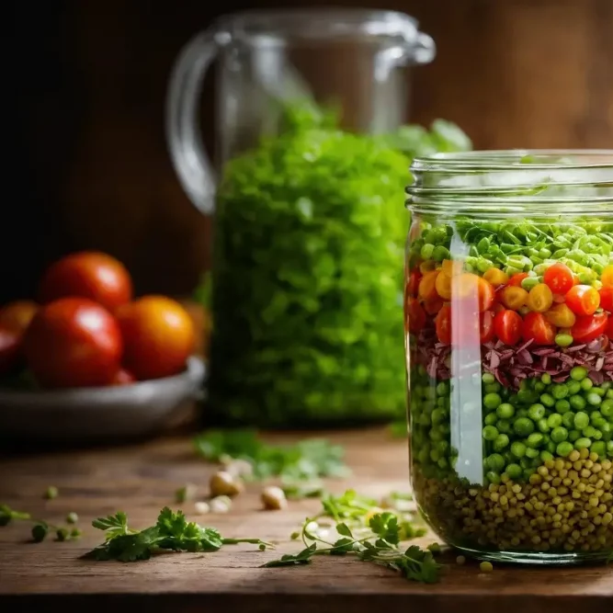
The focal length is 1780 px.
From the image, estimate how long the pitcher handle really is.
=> 87 mm
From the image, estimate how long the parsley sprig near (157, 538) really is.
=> 73 mm
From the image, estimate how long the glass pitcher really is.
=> 204 mm
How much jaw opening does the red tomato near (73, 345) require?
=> 47 mm
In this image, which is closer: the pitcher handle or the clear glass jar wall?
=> the clear glass jar wall
